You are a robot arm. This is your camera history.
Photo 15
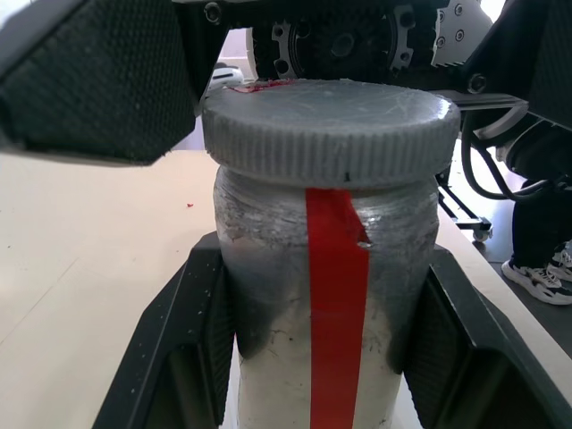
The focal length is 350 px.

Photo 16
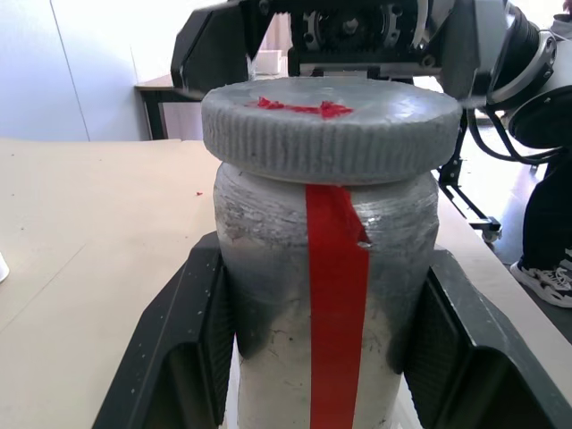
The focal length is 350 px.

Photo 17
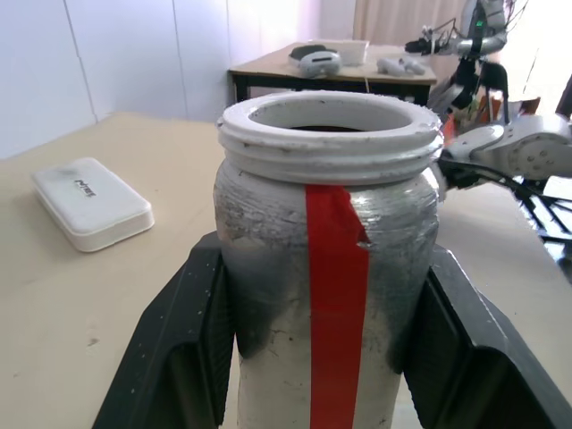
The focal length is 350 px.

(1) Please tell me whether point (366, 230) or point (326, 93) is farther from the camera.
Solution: Seen from the camera, of point (366, 230) and point (326, 93) the further one is point (326, 93).
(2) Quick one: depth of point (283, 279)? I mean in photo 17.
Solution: The distance between the lens and point (283, 279) is 0.062 metres.
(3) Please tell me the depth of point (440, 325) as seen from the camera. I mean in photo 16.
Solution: Measured from the camera, point (440, 325) is 0.064 metres away.
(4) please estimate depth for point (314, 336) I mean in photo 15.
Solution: The camera sees point (314, 336) at a depth of 0.066 metres.
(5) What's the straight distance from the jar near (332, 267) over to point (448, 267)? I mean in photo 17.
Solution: The 3D distance between the jar near (332, 267) and point (448, 267) comes to 0.028 metres.
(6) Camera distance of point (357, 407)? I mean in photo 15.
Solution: The camera's distance to point (357, 407) comes out to 0.075 metres.
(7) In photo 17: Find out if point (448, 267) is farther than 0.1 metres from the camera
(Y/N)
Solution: N
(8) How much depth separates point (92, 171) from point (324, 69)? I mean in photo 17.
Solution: Compared with point (92, 171), point (324, 69) is farther from the lens by 0.852 metres.
